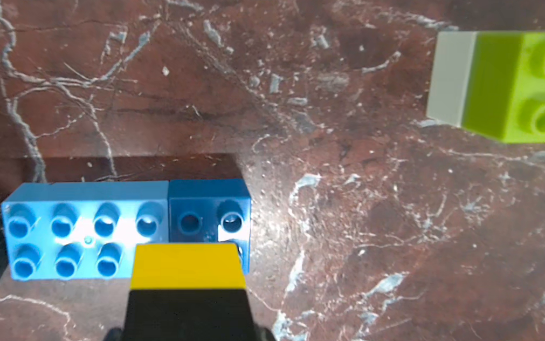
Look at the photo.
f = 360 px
(1) What's the z-distance of the dark-blue square brick at [207, 212] from the camera? (Unit: inches) Tell me briefly.
Solution: Roughly 5.5in.
(2) Depth comparison between the point at [156, 232] and the yellow brick at [188, 265]: which is farther? Tell me briefly.
Solution: The point at [156, 232] is further away.
(3) Give the depth of the black brick at [190, 318] relative to the camera. (Unit: inches) Tell me briefly.
Solution: It's about 3.6in away.
(4) What is the distance between the point at [497, 195] and the yellow brick at [188, 265], measured point to point? (Unit: inches) Tell me briefly.
Solution: The distance is about 5.8in.
(5) From this vantage point, how far off is the point at [259, 110]? (Unit: inches) Tell me briefly.
Solution: That's 6.0in.
(6) How far would I have to move to get from the black brick at [190, 318] to the long light-blue brick at [81, 229] in a straight line? (Unit: inches) Tell me briefly.
Solution: I'd say 2.6in.
(7) I'm checking: the long light-blue brick at [81, 229] further than 10in from the camera?
Solution: no
